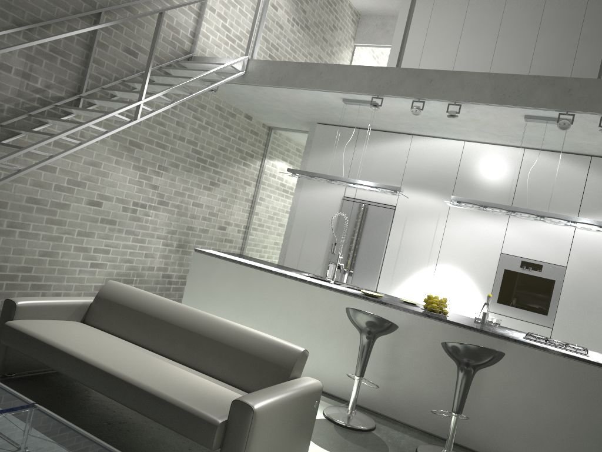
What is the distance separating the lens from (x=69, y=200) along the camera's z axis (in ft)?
18.3

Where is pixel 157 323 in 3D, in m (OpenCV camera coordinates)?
(-1.02, 0.69, 3.70)

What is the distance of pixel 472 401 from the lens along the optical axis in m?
4.29

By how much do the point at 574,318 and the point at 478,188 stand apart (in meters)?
1.79

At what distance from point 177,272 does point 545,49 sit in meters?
6.58

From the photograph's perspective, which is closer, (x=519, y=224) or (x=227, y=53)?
(x=519, y=224)

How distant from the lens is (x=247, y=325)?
5360 mm

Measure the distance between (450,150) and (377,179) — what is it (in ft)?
3.29

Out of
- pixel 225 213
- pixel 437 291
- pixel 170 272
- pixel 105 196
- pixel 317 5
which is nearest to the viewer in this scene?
pixel 105 196

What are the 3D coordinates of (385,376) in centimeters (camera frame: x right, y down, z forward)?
(75, 134, 465)

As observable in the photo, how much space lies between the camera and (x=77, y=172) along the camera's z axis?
5.58 metres

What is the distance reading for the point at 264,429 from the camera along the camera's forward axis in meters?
2.68

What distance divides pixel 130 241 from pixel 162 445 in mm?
3734

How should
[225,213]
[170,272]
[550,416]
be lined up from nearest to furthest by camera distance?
[550,416] < [170,272] < [225,213]

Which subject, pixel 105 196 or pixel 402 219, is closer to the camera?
pixel 105 196

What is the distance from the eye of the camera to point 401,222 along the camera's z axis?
671 cm

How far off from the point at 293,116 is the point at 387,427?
4524 mm

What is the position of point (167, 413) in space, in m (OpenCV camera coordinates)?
(-0.70, 0.98, 2.73)

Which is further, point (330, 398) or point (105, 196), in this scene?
point (105, 196)

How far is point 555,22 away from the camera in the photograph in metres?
8.14

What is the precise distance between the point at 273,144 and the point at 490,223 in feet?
12.4

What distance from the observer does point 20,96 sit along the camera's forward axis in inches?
192

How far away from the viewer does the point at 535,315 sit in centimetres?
586
